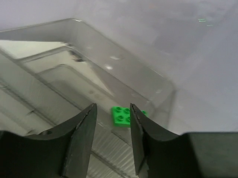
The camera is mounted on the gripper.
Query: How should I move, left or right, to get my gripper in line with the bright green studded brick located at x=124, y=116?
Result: right
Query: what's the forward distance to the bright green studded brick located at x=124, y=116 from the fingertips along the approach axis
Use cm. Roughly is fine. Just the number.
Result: 3
